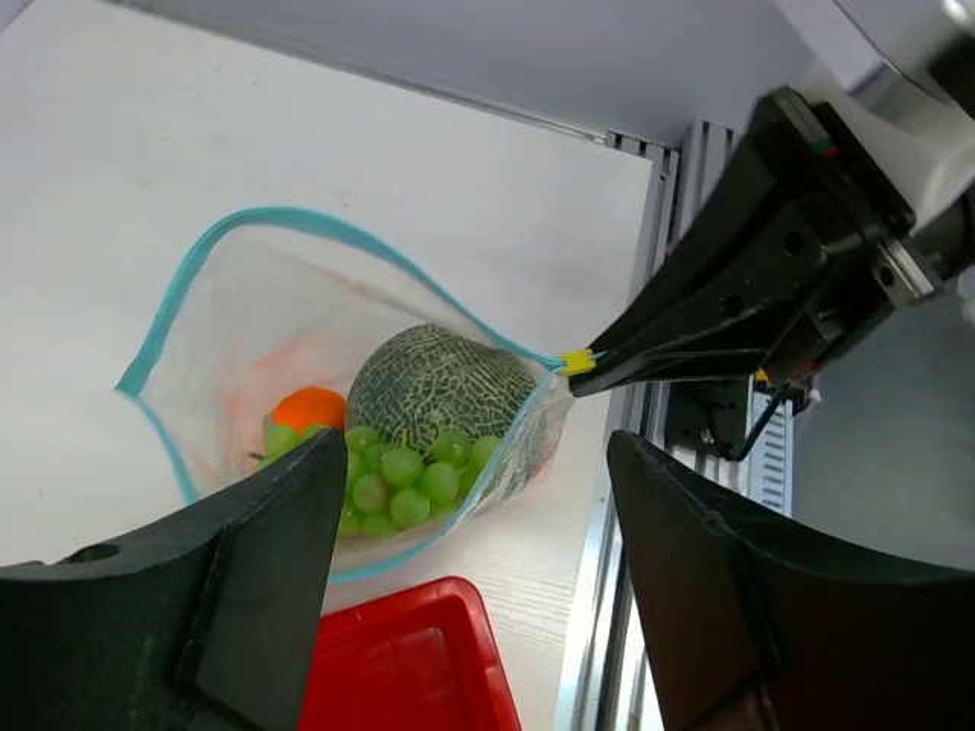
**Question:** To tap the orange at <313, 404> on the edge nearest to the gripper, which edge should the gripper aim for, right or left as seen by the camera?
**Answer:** right

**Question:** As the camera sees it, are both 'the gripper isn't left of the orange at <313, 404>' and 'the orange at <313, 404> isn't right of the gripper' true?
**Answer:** yes

